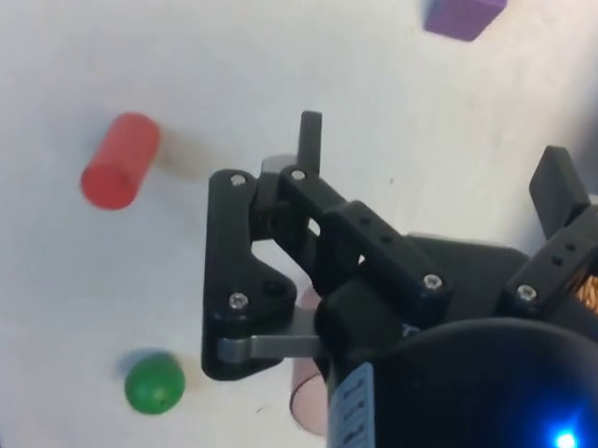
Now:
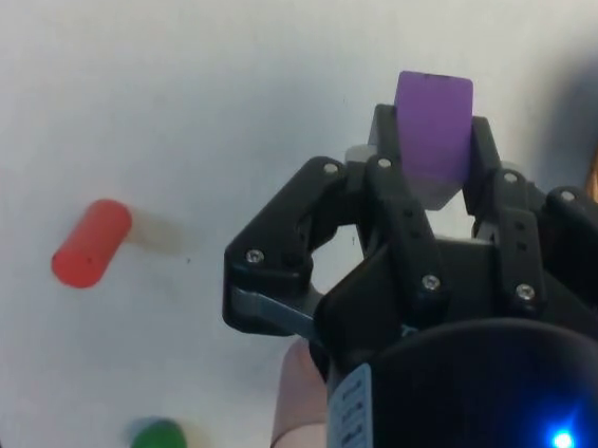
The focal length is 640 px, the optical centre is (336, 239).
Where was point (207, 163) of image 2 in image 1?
[251, 84]
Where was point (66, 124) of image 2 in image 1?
[97, 22]
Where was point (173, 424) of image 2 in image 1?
[172, 357]
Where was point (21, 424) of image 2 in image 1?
[4, 347]
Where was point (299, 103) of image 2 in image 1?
[363, 27]
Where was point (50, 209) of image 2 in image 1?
[66, 118]
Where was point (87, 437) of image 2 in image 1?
[75, 365]
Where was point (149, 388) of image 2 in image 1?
[150, 319]
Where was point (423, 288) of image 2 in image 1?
moved
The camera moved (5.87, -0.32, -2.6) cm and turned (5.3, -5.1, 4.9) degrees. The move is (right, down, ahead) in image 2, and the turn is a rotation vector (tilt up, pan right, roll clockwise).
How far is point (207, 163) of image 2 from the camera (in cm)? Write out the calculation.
Match in image 1: (251, 84)
Lens distortion: small
With the camera's turn undone = (251, 84) rotated by (-5.3, 5.1, -4.9) degrees = (299, 152)
Parallax in x = 299 - 207 = 92 px
Pixels from centre = 299 - 336 = -37 px
Depth = (focal length * move right - pixels from centre * move ahead) / parallax = (640 * 5.87 - (-37) * (-2.6)) / 92 = (3756.8 - 96.2) / 92 = 3660.6 / 92 = 39.8 cm
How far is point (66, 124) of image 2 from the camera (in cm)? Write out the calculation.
Match in image 1: (97, 22)
Lens distortion: small
With the camera's turn undone = (97, 22) rotated by (-5.3, 5.1, -4.9) degrees = (151, 109)
Parallax in x = 151 - 66 = 85 px
Pixels from centre = 151 - 336 = -185 px
Depth = (focal length * move right - pixels from centre * move ahead) / parallax = (640 * 5.87 - (-185) * (-2.6)) / 85 = (3756.8 - 481) / 85 = 3275.8 / 85 = 38.5 cm
